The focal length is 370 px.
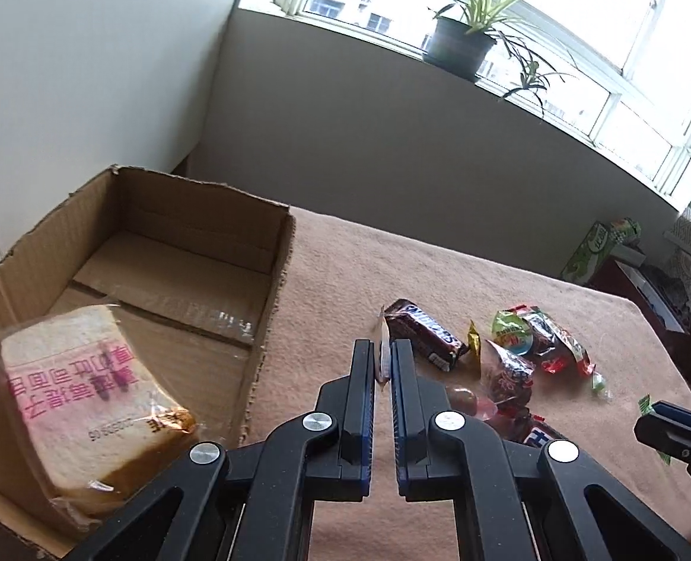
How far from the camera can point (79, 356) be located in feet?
0.476

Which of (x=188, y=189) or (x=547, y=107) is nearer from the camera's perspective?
(x=188, y=189)

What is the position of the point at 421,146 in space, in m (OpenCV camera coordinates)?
(0.167, -0.301, 0.763)

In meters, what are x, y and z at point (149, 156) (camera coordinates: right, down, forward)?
(-0.312, -0.187, 0.489)

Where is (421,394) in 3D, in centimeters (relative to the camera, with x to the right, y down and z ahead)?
(1.9, 3.0, 9.0)

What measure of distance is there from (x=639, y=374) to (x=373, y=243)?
391 millimetres

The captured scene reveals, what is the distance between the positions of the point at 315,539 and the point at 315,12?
156.2 centimetres

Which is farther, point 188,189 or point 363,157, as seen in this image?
point 363,157

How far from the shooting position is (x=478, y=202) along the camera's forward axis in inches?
33.69

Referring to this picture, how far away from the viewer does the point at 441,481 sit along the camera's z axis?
0.064m

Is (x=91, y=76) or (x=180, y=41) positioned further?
(x=180, y=41)

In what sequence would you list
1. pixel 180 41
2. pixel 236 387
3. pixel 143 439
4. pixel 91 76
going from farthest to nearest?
pixel 180 41 → pixel 91 76 → pixel 236 387 → pixel 143 439

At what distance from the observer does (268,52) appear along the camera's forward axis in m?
0.626

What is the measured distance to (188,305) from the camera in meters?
0.243

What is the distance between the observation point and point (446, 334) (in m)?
0.285

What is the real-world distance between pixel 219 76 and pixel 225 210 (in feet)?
1.846

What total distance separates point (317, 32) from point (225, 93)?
0.763 ft

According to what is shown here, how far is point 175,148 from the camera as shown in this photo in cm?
59.7

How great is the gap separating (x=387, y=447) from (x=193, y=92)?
2.174 feet

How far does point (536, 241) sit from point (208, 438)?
100.0cm

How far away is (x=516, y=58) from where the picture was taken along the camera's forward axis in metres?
0.549

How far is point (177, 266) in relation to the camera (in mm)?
268

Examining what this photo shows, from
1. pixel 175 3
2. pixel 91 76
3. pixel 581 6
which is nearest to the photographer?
pixel 91 76
